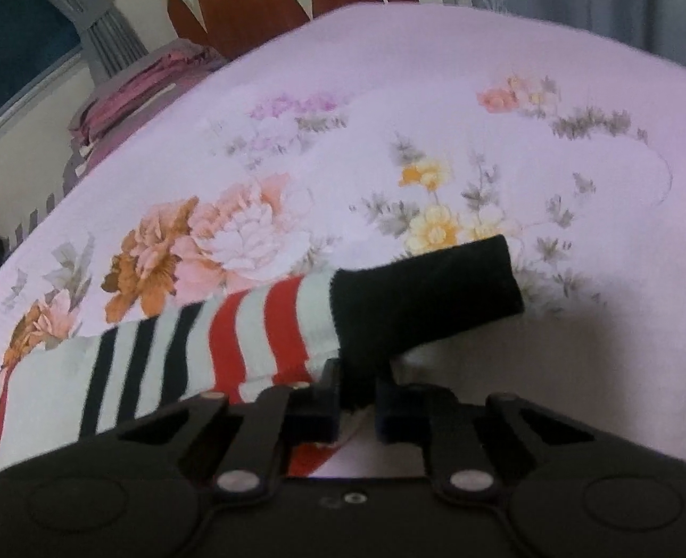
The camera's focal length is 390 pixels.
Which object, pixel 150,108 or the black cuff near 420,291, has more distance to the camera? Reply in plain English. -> Depth comparison of pixel 150,108 and the black cuff near 420,291: the farther is pixel 150,108.
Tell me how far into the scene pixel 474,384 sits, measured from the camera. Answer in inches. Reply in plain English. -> The z-distance from the camera to pixel 474,384 is 5.9 in.
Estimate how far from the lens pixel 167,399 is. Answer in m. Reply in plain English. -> From where the picture was taken, pixel 167,399 is about 0.184 m away.
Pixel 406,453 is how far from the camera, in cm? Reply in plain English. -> From the viewpoint of this photo, pixel 406,453 is 14.3 cm away.
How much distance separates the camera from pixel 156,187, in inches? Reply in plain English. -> Pixel 156,187 has a depth from the camera of 13.3 in.
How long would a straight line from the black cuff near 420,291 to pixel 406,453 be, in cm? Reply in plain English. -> A string stretched from the black cuff near 420,291 to pixel 406,453 would measure 6.6 cm.
